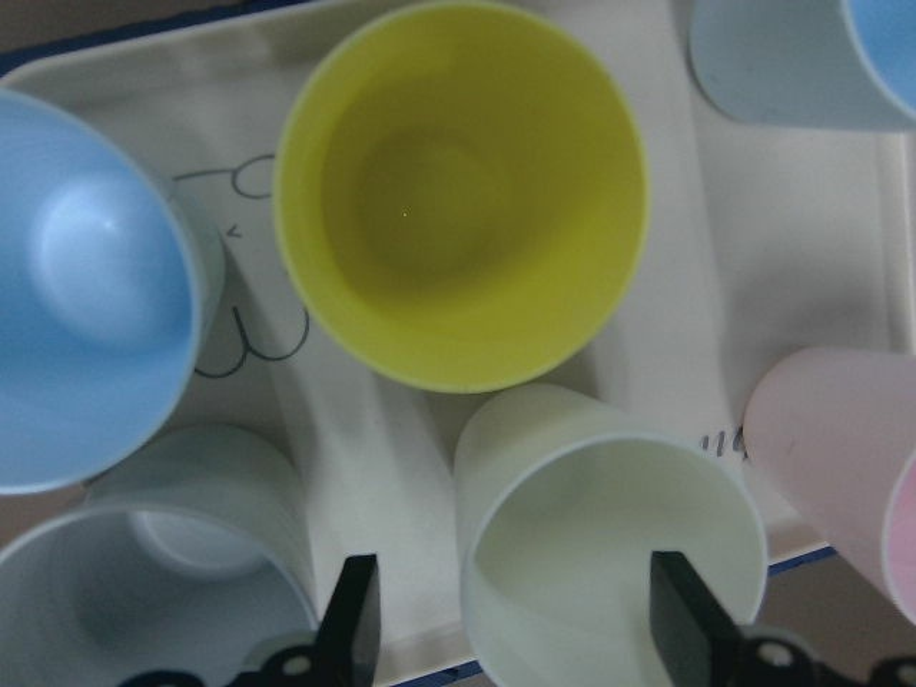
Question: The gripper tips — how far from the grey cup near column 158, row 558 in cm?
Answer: 12.8 cm.

